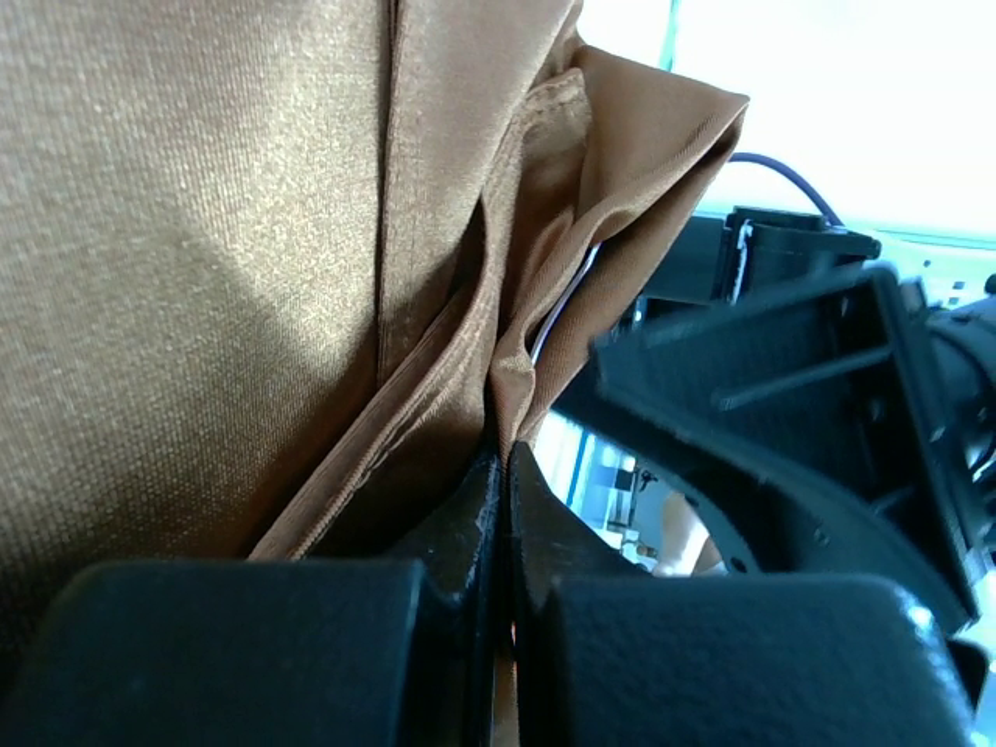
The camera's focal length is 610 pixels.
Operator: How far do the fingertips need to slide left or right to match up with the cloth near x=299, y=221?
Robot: Left 0.031 m
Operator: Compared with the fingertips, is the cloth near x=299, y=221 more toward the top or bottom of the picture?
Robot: Top
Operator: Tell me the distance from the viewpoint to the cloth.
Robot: 0.097 m
